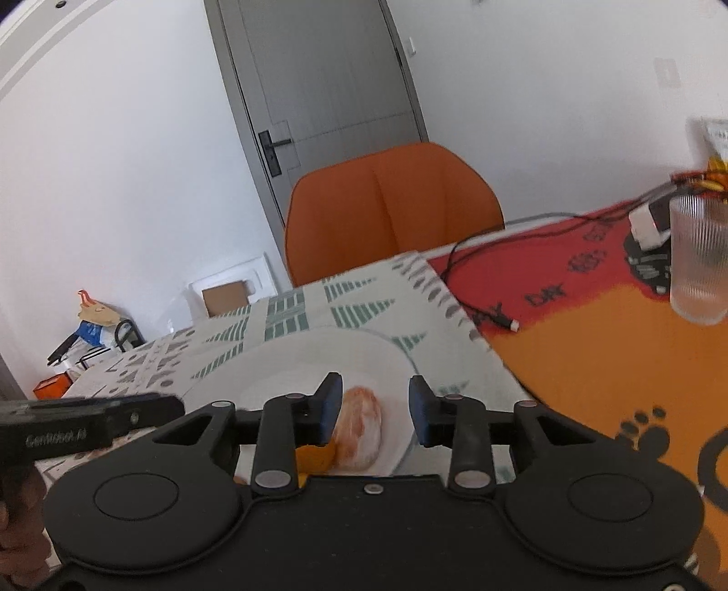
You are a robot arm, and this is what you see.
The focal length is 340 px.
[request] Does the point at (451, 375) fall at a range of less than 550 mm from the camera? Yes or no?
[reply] Yes.
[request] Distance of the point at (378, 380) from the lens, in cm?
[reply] 23.6 cm.
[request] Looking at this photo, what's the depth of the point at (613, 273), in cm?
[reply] 31.6 cm.
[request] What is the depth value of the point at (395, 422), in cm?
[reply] 19.2 cm.
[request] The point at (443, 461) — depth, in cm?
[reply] 18.5 cm.
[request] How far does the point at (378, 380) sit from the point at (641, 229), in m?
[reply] 0.378 m.
